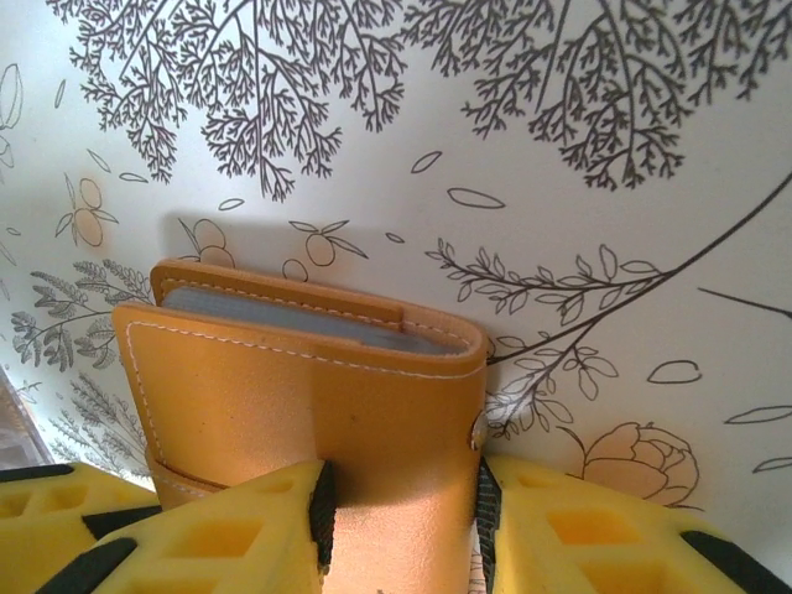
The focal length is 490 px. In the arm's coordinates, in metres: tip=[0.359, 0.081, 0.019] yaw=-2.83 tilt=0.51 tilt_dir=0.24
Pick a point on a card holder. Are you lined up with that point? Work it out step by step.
Card holder: pixel (309, 395)
Where the gripper would land: (405, 480)
Gap right in the image ≈ -0.015 m
Gap up in the image ≈ 0.019 m
Image right, in the arm's axes = (cos(yaw), sin(yaw)) = (cos(-2.83), sin(-2.83)) = (-0.952, -0.307)
Image up, in the arm's axes = (-sin(yaw), cos(yaw)) = (0.307, -0.952)
Move = gap right × image right + gap up × image up = -0.015 × (-0.952, -0.307) + 0.019 × (0.307, -0.952) = (0.020, -0.013) m
Goal = tip + move = (0.359, 0.081) + (0.020, -0.013) = (0.379, 0.068) m
Distance to move = √(0.020² + (-0.013)²) = 0.024 m
Lined up (within 0.02 m)? 0.024 ≥ 0.02, so no
